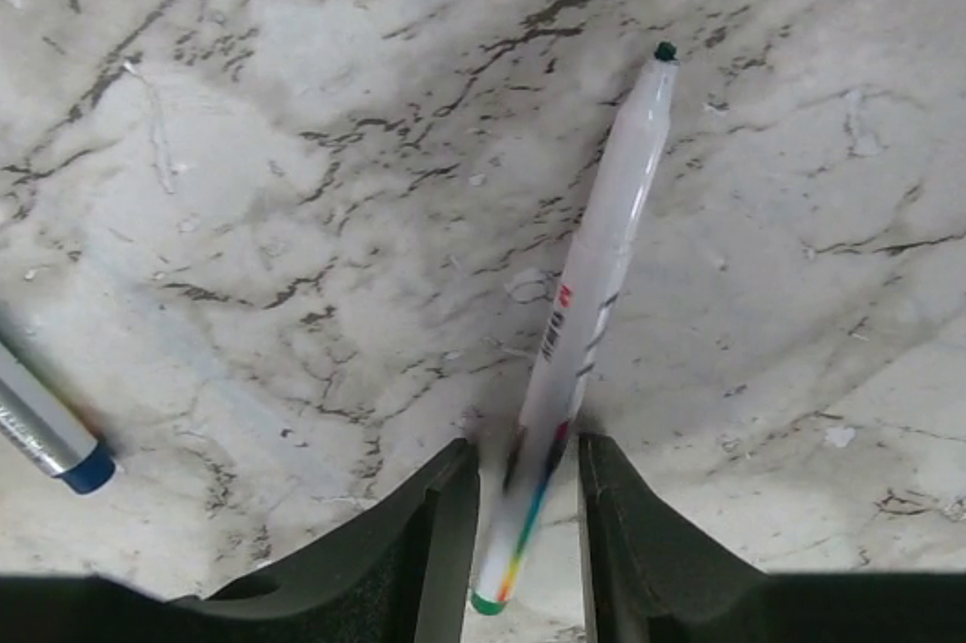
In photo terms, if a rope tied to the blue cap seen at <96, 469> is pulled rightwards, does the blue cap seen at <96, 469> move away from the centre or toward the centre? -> toward the centre
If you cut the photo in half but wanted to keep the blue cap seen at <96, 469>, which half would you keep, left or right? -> left
